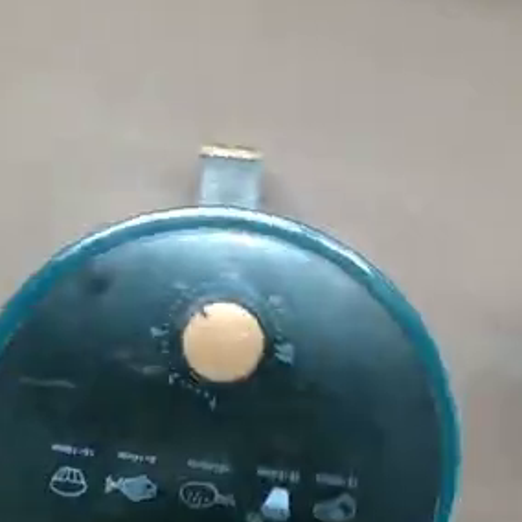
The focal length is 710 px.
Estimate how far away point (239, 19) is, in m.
0.529
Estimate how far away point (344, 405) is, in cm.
29.5
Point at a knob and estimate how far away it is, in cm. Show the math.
Pixel: (223, 339)
Opposite edges: (182, 341), (263, 341)
Size in pixels = 263 - 182 = 81 px
Real size ≈ 3.0 cm
Depth = focal length × real size / size in pixels = 710 × 3.0 / 81 = 26.3 cm
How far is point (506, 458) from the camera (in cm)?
57.2
